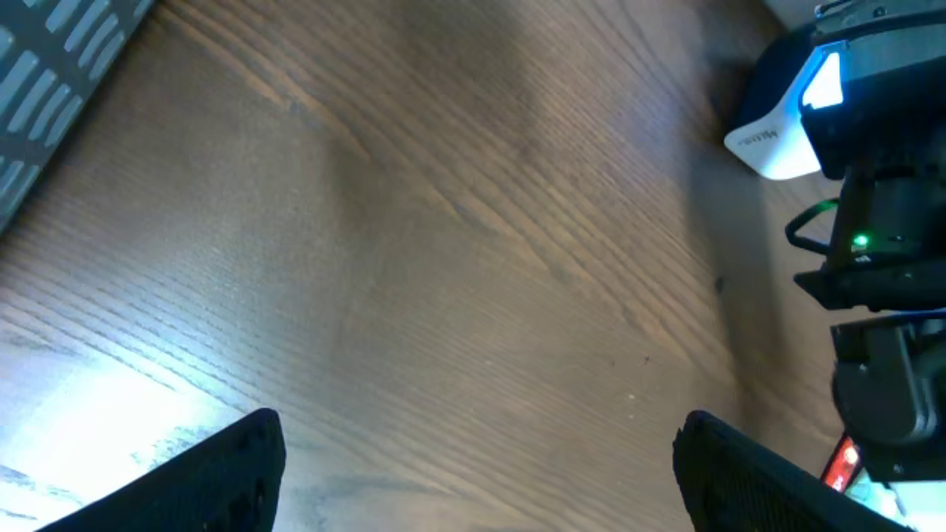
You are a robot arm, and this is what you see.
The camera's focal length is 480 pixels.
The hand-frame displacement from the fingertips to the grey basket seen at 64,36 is seventeen centimetres to the left, seven centimetres up and fourteen centimetres forward.
